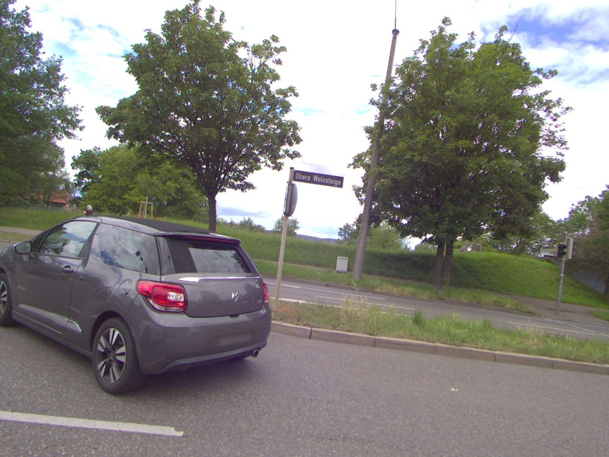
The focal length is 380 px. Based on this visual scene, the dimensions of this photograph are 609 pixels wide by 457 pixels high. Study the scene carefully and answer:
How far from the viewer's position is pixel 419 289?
672 inches

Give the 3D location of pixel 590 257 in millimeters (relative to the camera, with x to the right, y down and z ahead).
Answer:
(18472, 1808, 23842)

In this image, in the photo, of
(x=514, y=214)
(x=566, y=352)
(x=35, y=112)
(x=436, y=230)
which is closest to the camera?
(x=566, y=352)

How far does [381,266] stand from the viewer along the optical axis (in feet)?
73.9

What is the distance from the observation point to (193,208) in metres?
57.6

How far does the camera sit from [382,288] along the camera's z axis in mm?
15156

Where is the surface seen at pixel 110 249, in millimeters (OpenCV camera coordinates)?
(-1766, 184, 3456)

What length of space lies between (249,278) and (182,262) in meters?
0.62

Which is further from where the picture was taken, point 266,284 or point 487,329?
point 487,329

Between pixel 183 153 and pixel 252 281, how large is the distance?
45.6 ft

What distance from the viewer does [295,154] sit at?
15985 millimetres

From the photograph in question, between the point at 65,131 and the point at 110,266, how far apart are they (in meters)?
27.3

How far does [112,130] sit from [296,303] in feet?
36.0

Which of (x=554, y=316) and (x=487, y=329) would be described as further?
(x=554, y=316)

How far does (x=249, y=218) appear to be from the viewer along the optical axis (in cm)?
6394

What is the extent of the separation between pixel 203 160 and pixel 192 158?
60 centimetres

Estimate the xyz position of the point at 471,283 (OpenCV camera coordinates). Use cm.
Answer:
(986, 314, 2198)

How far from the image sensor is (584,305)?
21.6 metres

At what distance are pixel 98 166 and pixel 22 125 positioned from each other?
1641 inches

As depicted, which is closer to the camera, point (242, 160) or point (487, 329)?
point (487, 329)

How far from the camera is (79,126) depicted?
87.4ft

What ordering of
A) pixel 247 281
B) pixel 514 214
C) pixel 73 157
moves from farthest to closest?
1. pixel 73 157
2. pixel 514 214
3. pixel 247 281

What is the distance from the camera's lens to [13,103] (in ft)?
70.9
